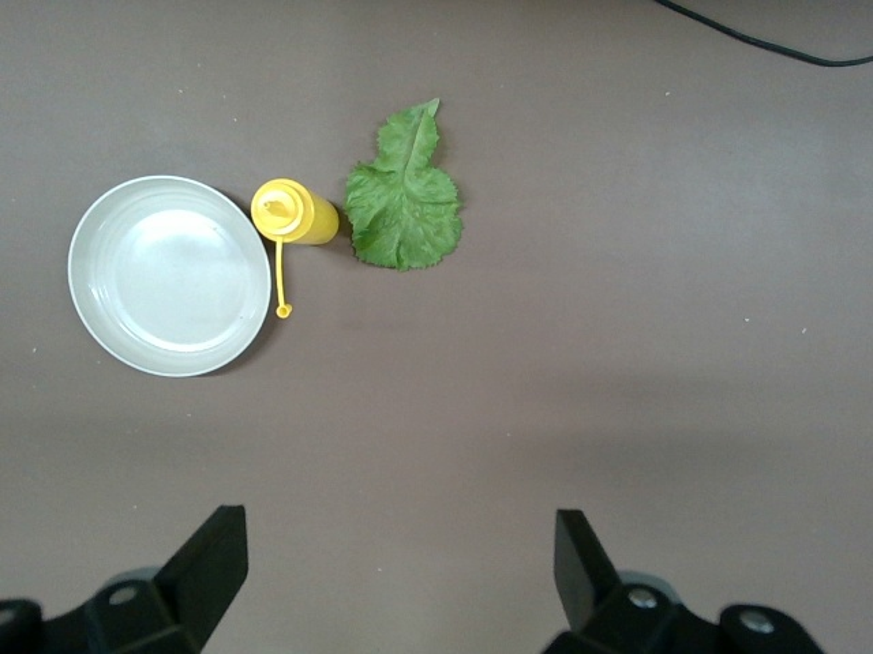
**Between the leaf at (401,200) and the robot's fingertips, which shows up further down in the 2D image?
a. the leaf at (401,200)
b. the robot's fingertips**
b

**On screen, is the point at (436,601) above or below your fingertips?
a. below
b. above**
a

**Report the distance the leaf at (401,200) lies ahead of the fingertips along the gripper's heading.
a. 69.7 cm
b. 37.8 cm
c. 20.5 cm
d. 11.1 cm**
b

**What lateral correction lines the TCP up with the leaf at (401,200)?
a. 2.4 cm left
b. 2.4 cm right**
a

